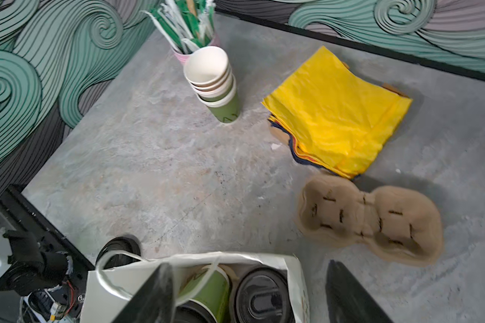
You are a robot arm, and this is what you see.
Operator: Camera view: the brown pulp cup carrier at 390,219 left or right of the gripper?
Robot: right
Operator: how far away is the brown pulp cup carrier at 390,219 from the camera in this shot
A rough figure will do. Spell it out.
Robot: four hundred thirty-six millimetres
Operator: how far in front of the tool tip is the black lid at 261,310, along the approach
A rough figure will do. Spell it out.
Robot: one hundred forty-two millimetres
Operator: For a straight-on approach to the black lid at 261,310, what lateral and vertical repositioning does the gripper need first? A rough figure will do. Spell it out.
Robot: twenty-one millimetres to the right / two hundred sixty-two millimetres down
